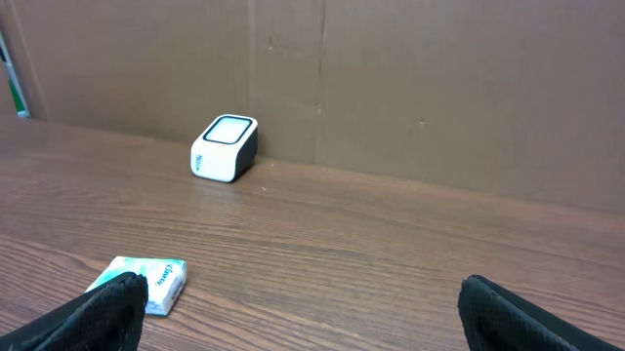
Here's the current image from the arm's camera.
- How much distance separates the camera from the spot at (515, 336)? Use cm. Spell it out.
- Seven centimetres.
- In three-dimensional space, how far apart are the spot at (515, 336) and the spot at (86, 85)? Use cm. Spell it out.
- Ninety-seven centimetres.
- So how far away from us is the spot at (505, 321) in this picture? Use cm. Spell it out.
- Seven centimetres.
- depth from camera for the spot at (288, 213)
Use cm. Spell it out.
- Forty-eight centimetres.
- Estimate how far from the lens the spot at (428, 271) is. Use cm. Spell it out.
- Thirty-eight centimetres.
